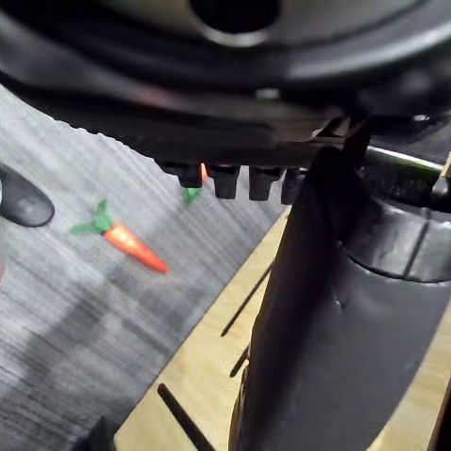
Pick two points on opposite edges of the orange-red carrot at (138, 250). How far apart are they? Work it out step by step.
Actual span ≈ 15.0 cm
Endpoints: (110, 229), (166, 271)
Apparent span = √((166 − 110)² + (271 − 229)²) = 70 px
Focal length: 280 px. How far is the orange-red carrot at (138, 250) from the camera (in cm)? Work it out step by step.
Distance = focal length × actual span ÷ apparent span = 280 × 15.0 ÷ 70 = 60.0 cm
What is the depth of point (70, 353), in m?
0.554
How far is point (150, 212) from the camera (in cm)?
63.4
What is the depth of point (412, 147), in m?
0.046
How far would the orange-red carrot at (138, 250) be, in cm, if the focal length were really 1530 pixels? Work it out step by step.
Distance = focal length × actual span ÷ apparent span = 1530 × 15.0 ÷ 70 = 327.9 cm
